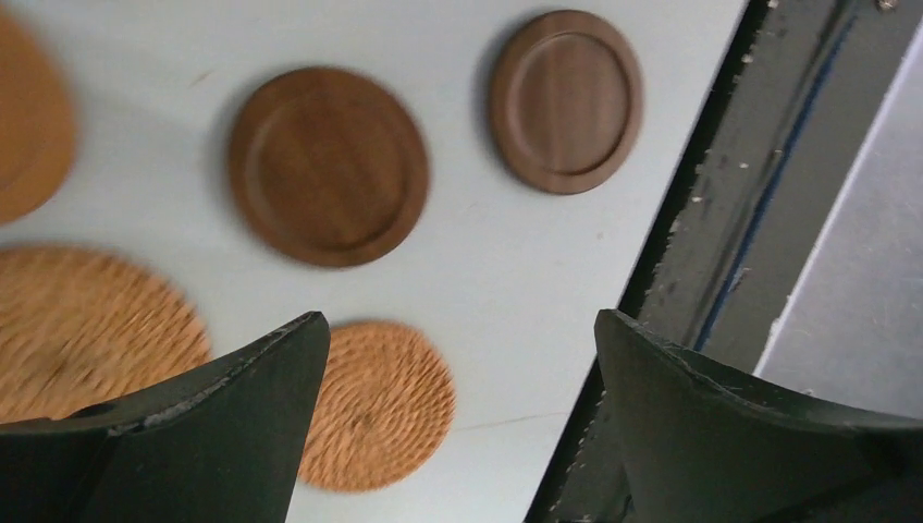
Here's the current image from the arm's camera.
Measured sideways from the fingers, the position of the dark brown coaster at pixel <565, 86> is fifty-two millimetres right.
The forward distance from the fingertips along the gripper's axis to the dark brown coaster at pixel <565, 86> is one hundred thirty-seven millimetres.
